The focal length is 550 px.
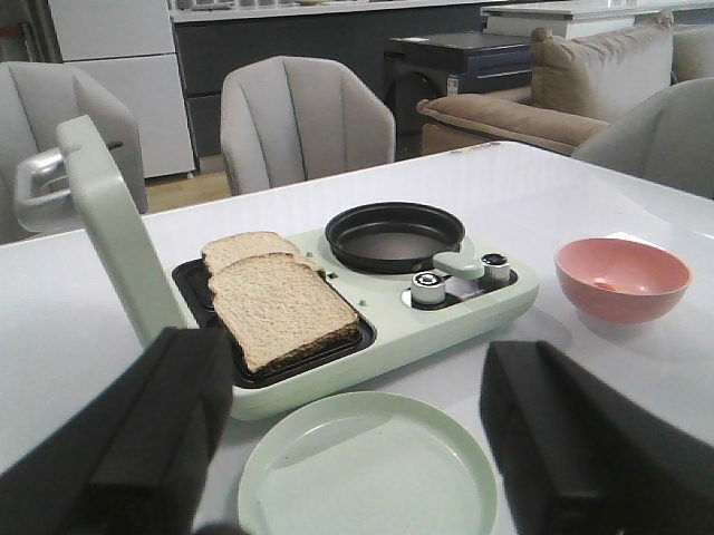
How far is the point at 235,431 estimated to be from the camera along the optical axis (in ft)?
1.527

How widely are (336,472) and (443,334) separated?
0.525ft

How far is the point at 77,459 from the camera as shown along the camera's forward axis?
7.2 centimetres

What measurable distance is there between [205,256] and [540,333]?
371 mm

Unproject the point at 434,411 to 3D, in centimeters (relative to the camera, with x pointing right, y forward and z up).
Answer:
(6.3, 45.2, -13.9)

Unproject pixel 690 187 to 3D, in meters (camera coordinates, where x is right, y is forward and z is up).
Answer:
(0.615, 1.023, 0.102)

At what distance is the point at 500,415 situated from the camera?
10.0 centimetres

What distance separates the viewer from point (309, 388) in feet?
1.494

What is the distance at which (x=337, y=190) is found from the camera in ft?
3.261

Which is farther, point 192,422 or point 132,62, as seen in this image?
point 132,62

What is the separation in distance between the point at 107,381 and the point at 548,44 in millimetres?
1803

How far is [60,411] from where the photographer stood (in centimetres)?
50.0

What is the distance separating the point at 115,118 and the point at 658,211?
141.0cm

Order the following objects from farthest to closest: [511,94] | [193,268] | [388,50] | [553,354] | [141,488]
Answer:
[388,50], [511,94], [193,268], [553,354], [141,488]

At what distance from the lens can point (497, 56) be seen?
2.196m

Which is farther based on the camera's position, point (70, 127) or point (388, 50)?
point (388, 50)

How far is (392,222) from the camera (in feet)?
2.339

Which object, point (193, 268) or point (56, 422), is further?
point (193, 268)

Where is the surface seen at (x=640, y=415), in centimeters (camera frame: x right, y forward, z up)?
(4.0, 7.9, -2.5)

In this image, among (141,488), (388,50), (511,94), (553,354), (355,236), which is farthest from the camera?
(388,50)

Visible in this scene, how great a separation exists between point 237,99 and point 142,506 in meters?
1.405

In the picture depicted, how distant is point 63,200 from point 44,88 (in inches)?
56.83

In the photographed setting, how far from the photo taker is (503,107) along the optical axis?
70.96 inches
